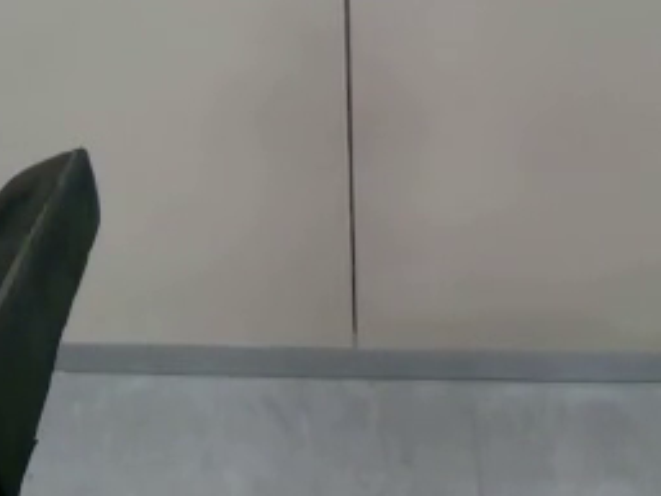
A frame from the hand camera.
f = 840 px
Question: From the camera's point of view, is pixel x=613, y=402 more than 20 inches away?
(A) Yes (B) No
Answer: (A)

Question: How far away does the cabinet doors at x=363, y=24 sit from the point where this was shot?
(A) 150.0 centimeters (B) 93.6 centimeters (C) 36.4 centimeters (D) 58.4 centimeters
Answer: (D)

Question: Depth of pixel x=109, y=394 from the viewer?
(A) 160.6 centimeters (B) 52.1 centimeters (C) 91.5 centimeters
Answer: (C)

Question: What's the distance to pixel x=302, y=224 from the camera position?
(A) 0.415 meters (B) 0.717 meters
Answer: (B)

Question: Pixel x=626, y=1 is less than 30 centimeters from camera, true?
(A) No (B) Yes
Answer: (A)

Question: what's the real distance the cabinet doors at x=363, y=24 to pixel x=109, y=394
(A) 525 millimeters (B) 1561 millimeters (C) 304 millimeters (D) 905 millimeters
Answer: (A)

